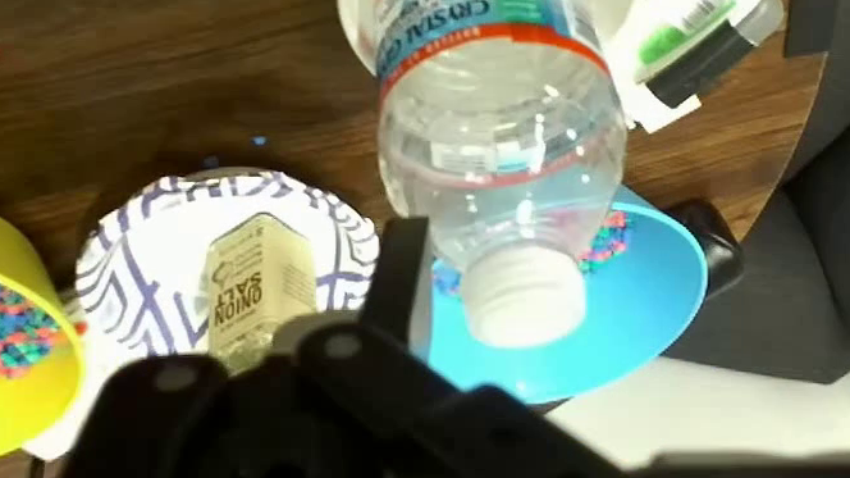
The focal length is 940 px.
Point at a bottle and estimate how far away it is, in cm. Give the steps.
Position in the image: (502, 118)
Endpoints: (379, 131), (622, 114)
Apparent size = √((622 − 379)² + (131 − 114)²) = 244 px
Actual size ≈ 6.1 cm
Depth = focal length × actual size / apparent size = 940 × 6.1 / 244 = 23.5 cm
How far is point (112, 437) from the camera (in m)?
0.096
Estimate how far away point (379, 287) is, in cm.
13.0
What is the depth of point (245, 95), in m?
0.457
